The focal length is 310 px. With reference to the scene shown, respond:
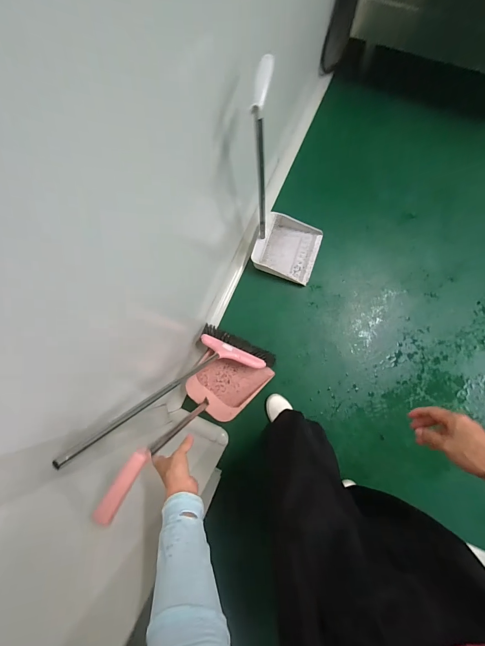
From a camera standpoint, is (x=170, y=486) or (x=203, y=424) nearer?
(x=170, y=486)

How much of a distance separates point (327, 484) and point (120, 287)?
0.660 metres

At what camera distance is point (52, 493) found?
471 mm

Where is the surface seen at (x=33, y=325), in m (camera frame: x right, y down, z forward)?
(-0.397, 0.004, 0.588)

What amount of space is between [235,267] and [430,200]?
79.2cm

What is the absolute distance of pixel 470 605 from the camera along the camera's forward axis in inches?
15.45

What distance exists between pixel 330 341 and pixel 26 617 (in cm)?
103.3

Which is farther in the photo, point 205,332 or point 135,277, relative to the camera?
point 205,332

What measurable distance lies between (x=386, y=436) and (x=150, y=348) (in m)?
0.835

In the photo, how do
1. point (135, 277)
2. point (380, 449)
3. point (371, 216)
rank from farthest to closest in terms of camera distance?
point (371, 216), point (380, 449), point (135, 277)

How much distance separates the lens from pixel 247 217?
1125 millimetres

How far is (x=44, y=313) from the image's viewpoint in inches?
23.82

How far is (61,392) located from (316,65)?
1.359 meters

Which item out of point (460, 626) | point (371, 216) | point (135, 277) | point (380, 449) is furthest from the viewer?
point (371, 216)

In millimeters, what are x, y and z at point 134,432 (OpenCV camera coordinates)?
(-269, 275, 769)

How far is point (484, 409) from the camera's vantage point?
105.9 cm

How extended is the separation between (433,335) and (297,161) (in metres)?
0.844

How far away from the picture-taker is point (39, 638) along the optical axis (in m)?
0.274

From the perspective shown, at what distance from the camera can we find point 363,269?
117.4 cm

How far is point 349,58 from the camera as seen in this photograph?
1.185 meters

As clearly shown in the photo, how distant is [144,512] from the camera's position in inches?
20.18

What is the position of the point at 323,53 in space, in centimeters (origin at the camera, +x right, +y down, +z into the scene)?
(29.9, -98.9, 113.2)
